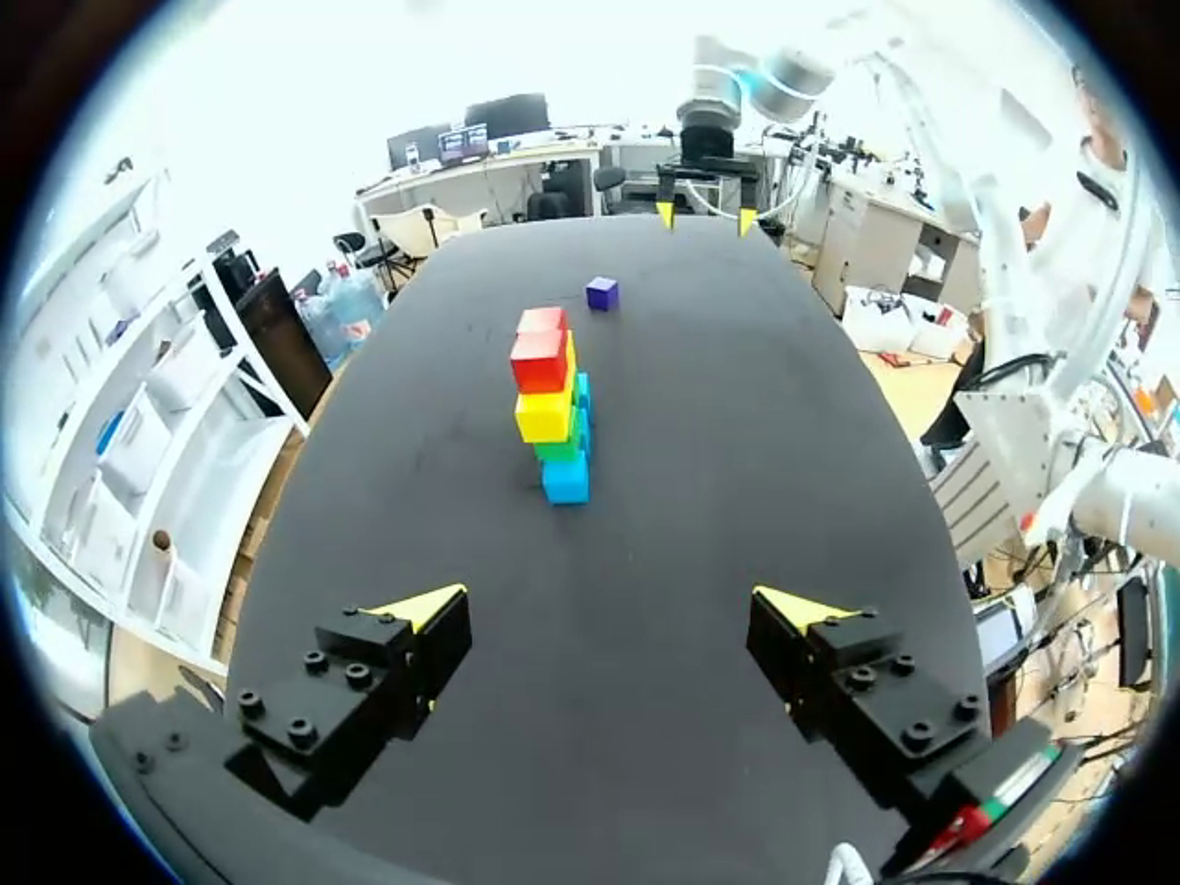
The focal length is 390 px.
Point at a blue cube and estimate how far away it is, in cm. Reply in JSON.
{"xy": [563, 478], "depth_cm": 28.3}
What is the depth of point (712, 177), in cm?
41.2
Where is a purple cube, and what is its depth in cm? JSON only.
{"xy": [600, 290], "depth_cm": 45.4}
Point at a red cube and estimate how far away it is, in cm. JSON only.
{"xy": [539, 351], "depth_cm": 23.4}
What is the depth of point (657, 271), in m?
0.542
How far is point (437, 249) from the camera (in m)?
0.695
